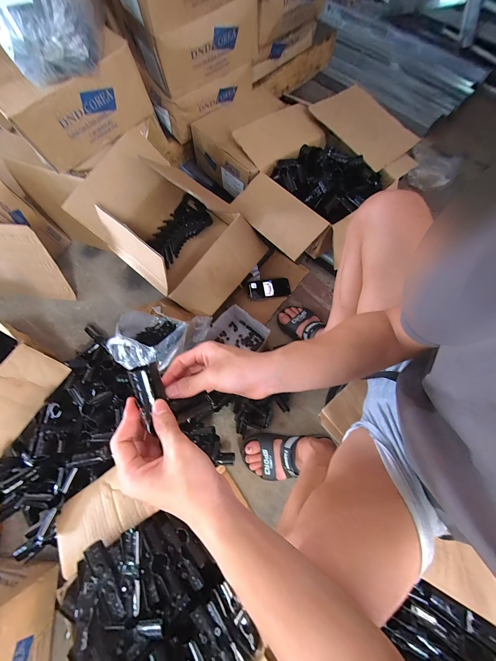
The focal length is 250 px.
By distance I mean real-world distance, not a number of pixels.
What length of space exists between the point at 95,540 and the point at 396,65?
7.419 feet

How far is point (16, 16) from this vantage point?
466 millimetres

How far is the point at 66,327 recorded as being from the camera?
0.816 meters

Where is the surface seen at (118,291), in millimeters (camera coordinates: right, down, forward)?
(-453, -137, 861)

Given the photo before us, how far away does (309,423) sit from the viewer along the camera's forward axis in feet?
2.341

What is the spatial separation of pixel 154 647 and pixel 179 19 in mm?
1358

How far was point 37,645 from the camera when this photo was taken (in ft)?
1.674

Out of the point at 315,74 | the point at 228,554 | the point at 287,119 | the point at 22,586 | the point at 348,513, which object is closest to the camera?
the point at 228,554

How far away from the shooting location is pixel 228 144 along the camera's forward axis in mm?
784

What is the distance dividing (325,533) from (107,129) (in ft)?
3.206

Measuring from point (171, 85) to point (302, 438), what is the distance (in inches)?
42.34

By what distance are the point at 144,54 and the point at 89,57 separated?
0.315 m

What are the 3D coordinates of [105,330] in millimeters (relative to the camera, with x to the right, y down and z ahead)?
(-479, -1, 827)

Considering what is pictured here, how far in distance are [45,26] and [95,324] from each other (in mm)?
680

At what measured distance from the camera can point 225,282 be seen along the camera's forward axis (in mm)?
733

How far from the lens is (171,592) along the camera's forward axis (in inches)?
18.61

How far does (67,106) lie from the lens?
585 mm

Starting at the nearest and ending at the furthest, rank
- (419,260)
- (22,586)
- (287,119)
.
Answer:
1. (419,260)
2. (22,586)
3. (287,119)

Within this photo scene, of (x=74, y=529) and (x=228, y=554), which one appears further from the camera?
(x=74, y=529)

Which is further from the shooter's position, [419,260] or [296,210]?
[296,210]

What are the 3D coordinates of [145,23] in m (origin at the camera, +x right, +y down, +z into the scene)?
(-0.248, -0.744, 0.598)

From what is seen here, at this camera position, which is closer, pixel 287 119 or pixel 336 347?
pixel 336 347

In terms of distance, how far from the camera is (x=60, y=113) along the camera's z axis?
584 mm
